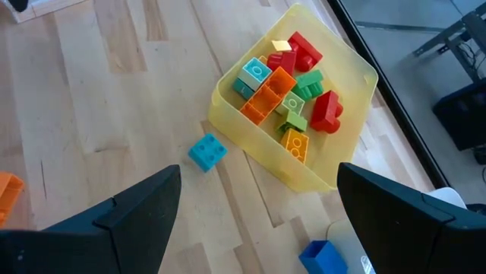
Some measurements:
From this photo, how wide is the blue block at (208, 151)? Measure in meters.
Maybe 0.035 meters.
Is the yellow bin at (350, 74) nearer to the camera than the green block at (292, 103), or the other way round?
The green block is nearer.
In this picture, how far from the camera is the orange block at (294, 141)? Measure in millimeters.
342 millimeters or so.
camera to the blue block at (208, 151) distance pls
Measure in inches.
Around 11.2 inches.
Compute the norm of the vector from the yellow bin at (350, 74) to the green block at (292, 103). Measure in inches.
Best guess: 5.9 inches.
